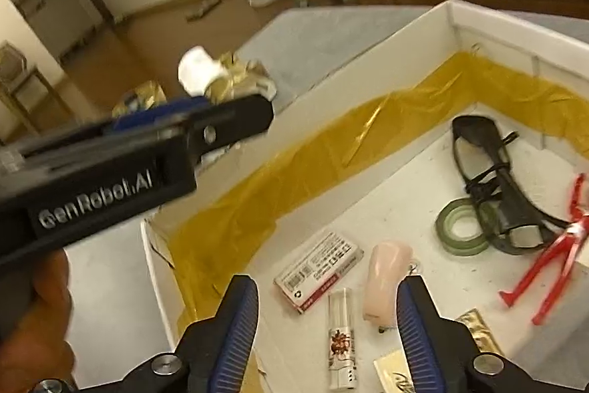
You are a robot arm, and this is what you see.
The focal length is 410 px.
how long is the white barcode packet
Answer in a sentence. The length of the white barcode packet is about 7.0cm.
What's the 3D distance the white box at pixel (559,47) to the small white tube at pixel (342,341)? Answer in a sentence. A string stretched from the white box to the small white tube would measure 25.0cm.
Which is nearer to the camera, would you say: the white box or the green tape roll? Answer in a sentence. Between the white box and the green tape roll, the one that comes first in depth is the white box.
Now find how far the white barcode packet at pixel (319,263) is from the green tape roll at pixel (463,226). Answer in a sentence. The straight-line distance between the green tape roll and the white barcode packet is 11.7cm.
